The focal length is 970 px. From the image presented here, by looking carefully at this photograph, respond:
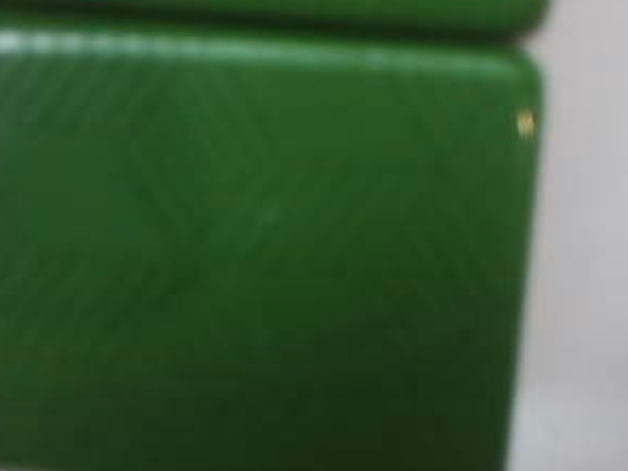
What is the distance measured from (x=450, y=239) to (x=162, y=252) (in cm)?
1.9

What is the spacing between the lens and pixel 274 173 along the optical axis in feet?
0.209

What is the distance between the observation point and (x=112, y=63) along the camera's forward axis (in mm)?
64

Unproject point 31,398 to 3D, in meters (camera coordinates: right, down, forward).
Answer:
(-0.019, 0.011, 0.069)

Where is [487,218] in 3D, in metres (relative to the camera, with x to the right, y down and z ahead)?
(0.011, -0.001, 0.063)

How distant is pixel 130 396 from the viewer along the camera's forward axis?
0.068m

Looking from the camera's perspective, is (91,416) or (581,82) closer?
(91,416)

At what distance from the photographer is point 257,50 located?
0.207 feet

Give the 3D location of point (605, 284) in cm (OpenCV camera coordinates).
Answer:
(3.2, 0.5, 10.7)

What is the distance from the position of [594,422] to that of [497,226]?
55mm

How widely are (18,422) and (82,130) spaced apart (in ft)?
0.069

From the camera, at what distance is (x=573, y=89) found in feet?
0.343

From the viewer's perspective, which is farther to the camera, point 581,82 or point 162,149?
point 581,82

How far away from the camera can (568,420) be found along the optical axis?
109mm

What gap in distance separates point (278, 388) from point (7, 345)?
0.062 ft

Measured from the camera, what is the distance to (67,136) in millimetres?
65

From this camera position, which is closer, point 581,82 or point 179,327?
point 179,327

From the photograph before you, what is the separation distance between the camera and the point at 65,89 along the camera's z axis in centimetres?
6.5

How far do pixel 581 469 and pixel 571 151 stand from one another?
0.036 meters

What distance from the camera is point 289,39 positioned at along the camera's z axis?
0.207ft
